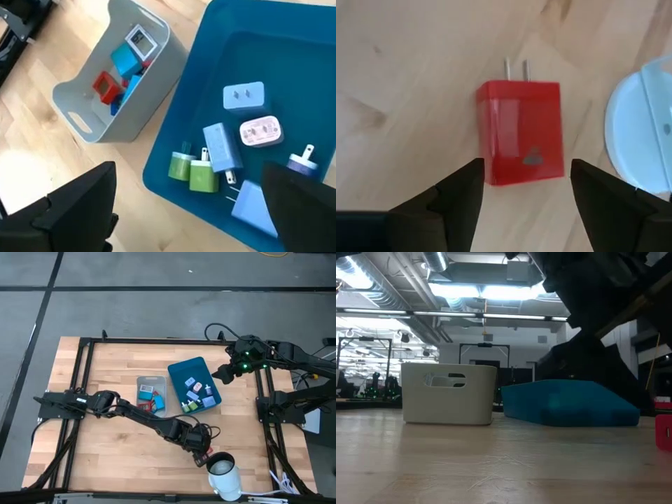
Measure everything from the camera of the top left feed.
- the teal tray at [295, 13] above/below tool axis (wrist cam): up 65 mm
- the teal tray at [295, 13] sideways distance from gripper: right 135 mm
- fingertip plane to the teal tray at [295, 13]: 239 mm
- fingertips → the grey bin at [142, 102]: 282 mm
